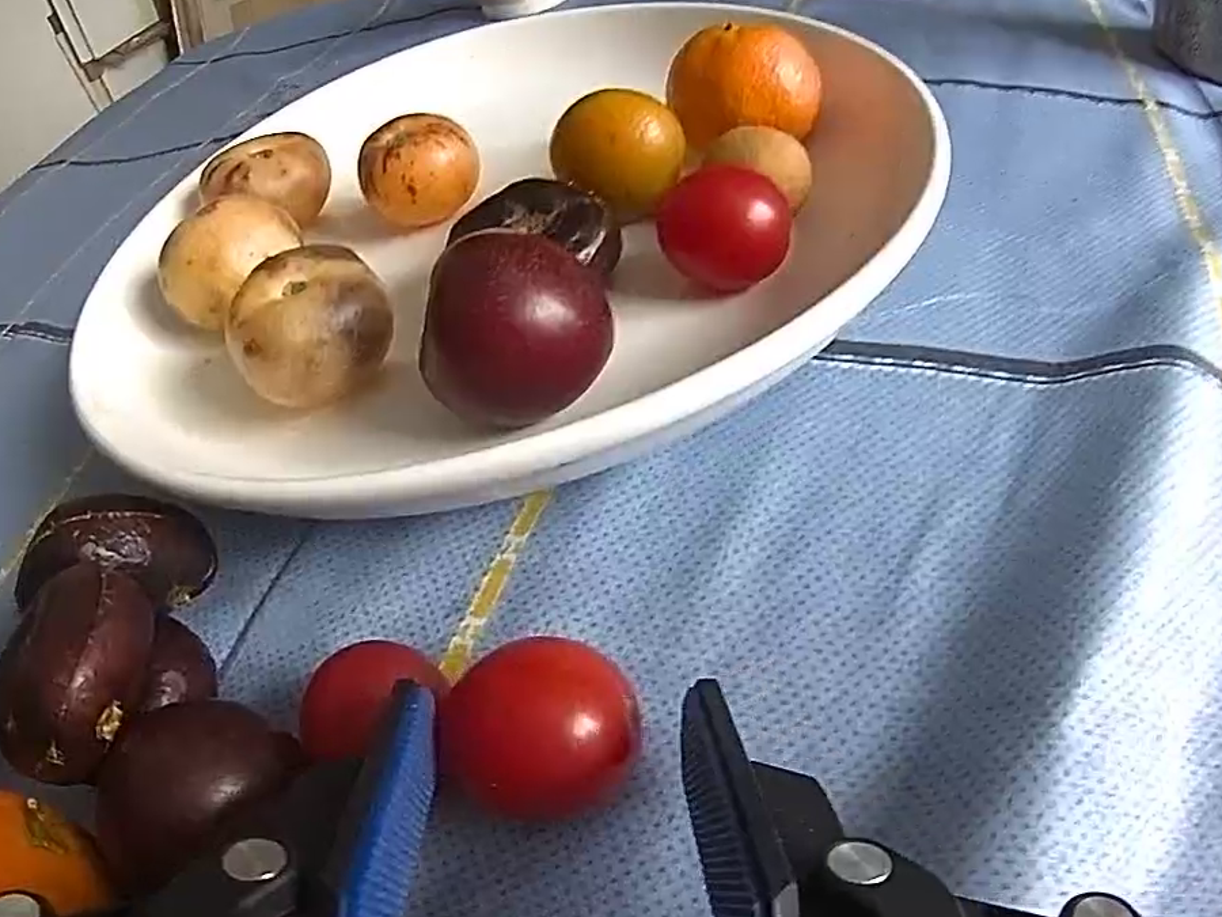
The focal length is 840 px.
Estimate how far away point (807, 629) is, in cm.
14.3
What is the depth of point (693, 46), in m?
0.22
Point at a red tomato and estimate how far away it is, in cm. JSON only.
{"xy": [537, 734], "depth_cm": 11.7}
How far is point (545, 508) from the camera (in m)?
0.18
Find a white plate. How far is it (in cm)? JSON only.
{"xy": [159, 391], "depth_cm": 21.2}
